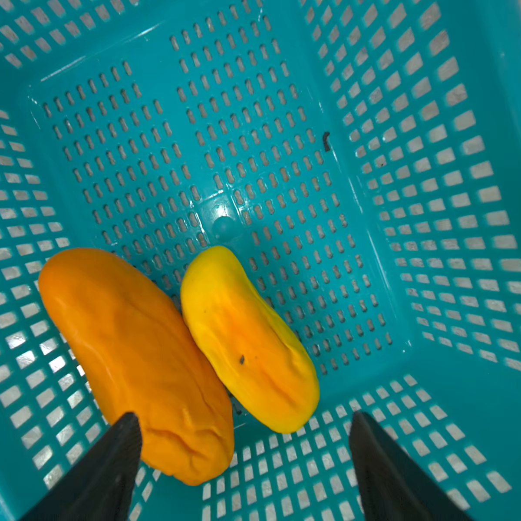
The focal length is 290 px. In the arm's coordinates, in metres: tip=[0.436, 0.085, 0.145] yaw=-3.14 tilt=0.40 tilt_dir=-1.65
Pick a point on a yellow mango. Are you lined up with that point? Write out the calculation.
Yellow mango: pixel (247, 344)
Where the gripper would land: (247, 341)
Offset right in the picture ≈ 0.000 m
Offset up in the picture ≈ -0.001 m
Picture right, in the arm's axes = (cos(yaw), sin(yaw)) = (cos(-3.14), sin(-3.14)) = (-1.000, -0.002)
Picture up, in the arm's axes = (-sin(yaw), cos(yaw)) = (0.002, -1.000)
Move = offset right × picture right + offset up × picture up = 0.000 × (-1.000, -0.002) + (-0.001) × (0.002, -1.000) = (0.000, 0.001) m
New position = tip + move = (0.436, 0.085) + (0.000, 0.001) = (0.436, 0.086) m
Length of the move = √(0.000² + 0.001²) = 0.001 m
Lined up (within 0.02 m)? 0.001 < 0.02, so yes
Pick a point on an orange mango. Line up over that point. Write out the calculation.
Orange mango: pixel (140, 361)
Where the gripper would land: (247, 341)
Offset right in the picture ≈ -0.058 m
Offset up in the picture ≈ -0.004 m
Picture right, in the arm's axes = (cos(yaw), sin(yaw)) = (cos(-3.14), sin(-3.14)) = (-1.000, -0.002)
Picture up, in the arm's axes = (-sin(yaw), cos(yaw)) = (0.002, -1.000)
Move = offset right × picture right + offset up × picture up = -0.058 × (-1.000, -0.002) + (-0.004) × (0.002, -1.000) = (0.058, 0.004) m
New position = tip + move = (0.436, 0.085) + (0.058, 0.004) = (0.494, 0.089) m
Length of the move = √(0.058² + 0.004²) = 0.058 m
Lined up before the move (within 0.02 m)? 0.058 ≥ 0.02, so no
